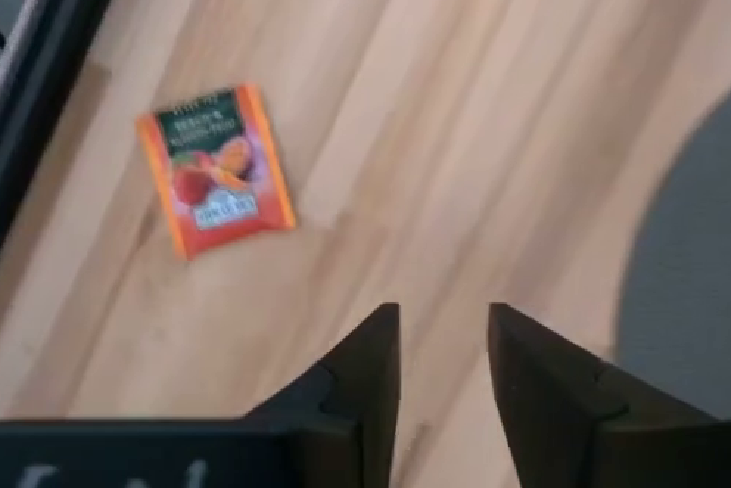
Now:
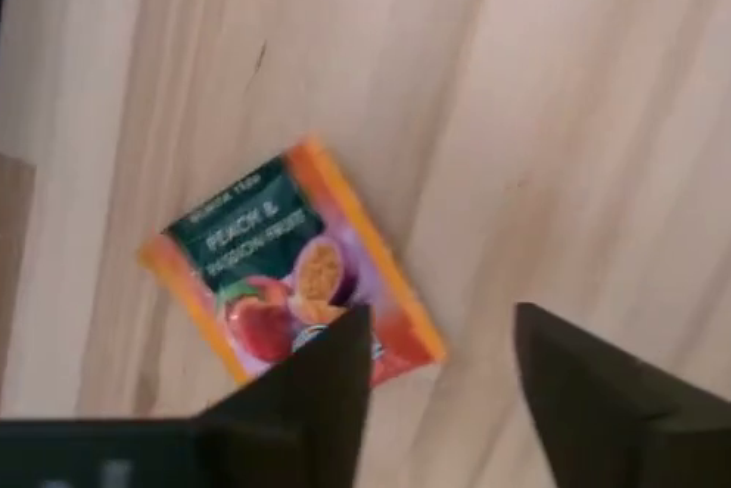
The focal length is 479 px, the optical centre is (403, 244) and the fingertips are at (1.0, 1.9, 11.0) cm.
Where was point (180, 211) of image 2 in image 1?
[169, 106]
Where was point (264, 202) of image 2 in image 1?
[215, 111]
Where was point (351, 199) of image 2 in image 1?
[264, 121]
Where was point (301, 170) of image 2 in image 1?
[241, 98]
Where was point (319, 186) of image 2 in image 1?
[248, 109]
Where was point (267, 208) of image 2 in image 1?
[215, 114]
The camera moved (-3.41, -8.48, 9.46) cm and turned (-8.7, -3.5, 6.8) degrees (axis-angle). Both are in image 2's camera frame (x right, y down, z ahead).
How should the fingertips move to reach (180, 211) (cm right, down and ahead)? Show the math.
Same point in image 1: (169, 106)
Lens distortion: small
Without the rotation = (169, 106) rotated by (8.7, 3.5, -6.8) degrees = (174, 57)
Parallax in y = 57 - 211 = -154 px
Pixels from centre = 57 - 244 = -187 px
Depth = (focal length * move down - pixels from centre * move ahead) / parallax = (479 * (-8.48) - (-187) * 9.46) / (-154) = (-4061.92 - (-1769.02)) / (-154) = -2292.9 / (-154) = 14.9 cm
Right of the camera = (x - centre x) * depth / focal length = (180 - 403) * 14.9 / 479 = -6.9 cm
Down from the camera = (y - centre y) * depth / focal length = (211 - 244) * 14.9 / 479 = -1.0 cm
Offset = (right, down, depth) - fingertips = (-6.9, -1.0, 14.9) - (1.0, 1.9, 11.0) = (-7.9, -2.9, 3.9) cm
Is that point where the fingertips would close? no
